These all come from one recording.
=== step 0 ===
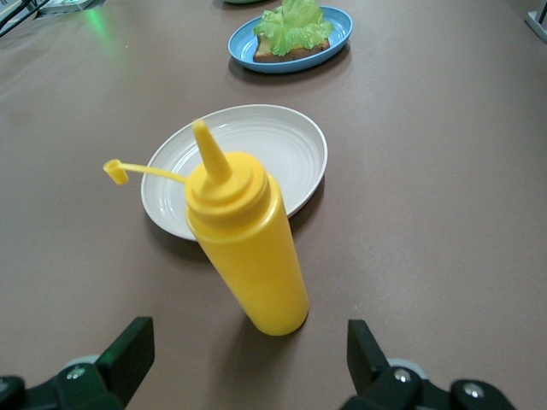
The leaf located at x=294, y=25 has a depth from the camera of 50 cm.
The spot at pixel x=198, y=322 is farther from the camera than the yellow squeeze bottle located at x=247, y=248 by 12 cm.
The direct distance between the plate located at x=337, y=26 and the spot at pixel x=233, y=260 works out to 50 cm.
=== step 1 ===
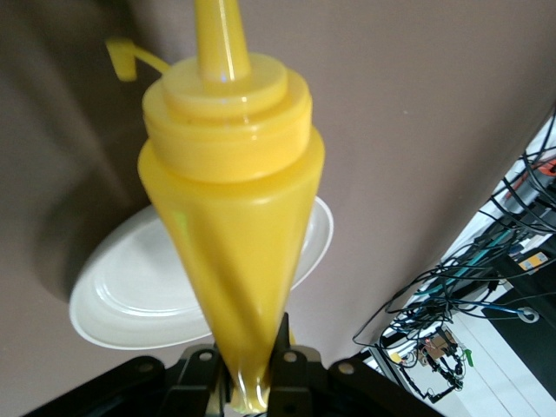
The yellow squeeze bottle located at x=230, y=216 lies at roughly 10 cm from the camera.
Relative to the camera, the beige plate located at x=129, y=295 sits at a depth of 26 cm.
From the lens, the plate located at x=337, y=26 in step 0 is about 53 cm away.
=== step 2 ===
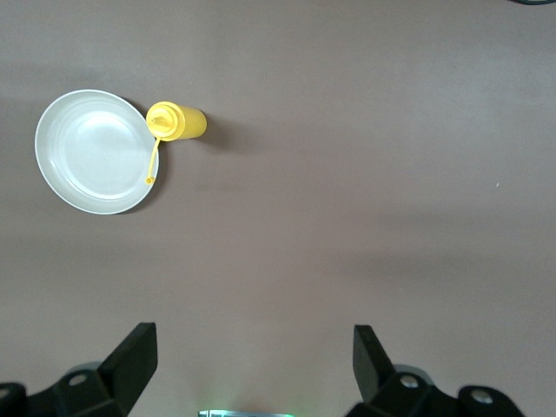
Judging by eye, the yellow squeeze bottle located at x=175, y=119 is 40 cm from the camera.
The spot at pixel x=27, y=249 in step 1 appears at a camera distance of 19 cm.
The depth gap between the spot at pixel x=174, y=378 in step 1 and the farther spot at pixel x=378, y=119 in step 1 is 14 cm.
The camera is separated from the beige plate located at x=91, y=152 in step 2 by 55 cm.
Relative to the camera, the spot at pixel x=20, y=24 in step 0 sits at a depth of 90 cm.
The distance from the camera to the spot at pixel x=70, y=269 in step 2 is 61 cm.
